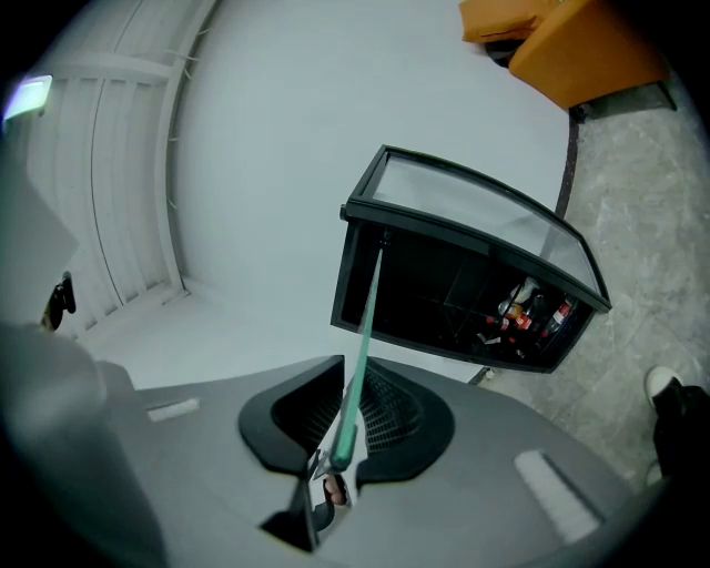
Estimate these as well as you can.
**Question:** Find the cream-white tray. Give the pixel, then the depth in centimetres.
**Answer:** not in frame

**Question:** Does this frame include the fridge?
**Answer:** yes

